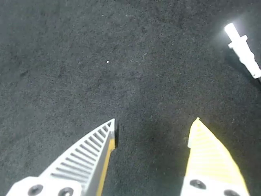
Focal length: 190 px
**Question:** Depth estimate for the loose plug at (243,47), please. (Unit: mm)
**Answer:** 157 millimetres

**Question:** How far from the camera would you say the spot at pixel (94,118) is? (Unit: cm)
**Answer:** 17.2 centimetres

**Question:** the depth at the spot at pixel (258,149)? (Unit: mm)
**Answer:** 158 millimetres

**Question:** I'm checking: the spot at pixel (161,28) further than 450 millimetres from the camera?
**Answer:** no

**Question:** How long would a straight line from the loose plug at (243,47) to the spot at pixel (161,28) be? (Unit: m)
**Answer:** 0.074 metres

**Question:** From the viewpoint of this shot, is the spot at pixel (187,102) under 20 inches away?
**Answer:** yes

